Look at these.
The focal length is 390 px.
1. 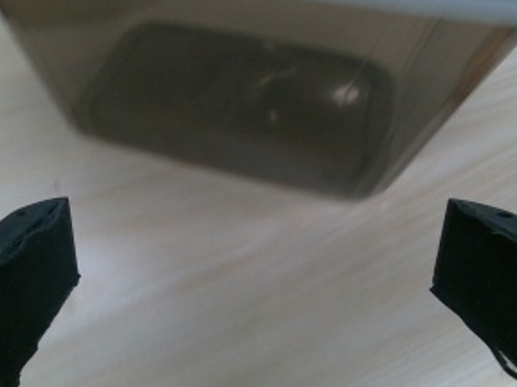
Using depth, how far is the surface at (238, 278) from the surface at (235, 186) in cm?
5.7 centimetres
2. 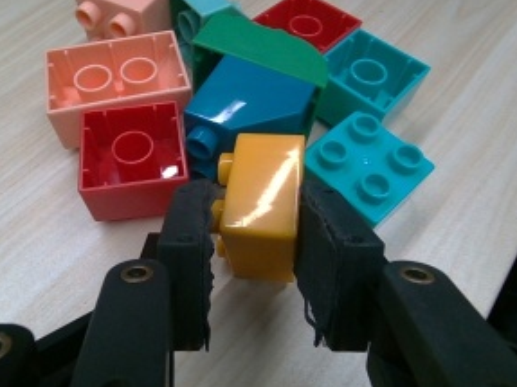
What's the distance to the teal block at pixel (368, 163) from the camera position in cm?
12.6 centimetres
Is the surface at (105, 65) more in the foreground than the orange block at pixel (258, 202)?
no
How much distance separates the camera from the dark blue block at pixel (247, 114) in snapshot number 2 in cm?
11.7 centimetres
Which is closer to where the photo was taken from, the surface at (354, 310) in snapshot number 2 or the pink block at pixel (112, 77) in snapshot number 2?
the surface at (354, 310) in snapshot number 2
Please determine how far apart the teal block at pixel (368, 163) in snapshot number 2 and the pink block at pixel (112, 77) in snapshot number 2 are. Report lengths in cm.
9.1 centimetres
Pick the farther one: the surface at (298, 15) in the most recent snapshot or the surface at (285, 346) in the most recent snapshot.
the surface at (298, 15) in the most recent snapshot
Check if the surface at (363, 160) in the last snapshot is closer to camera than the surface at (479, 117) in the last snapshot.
yes
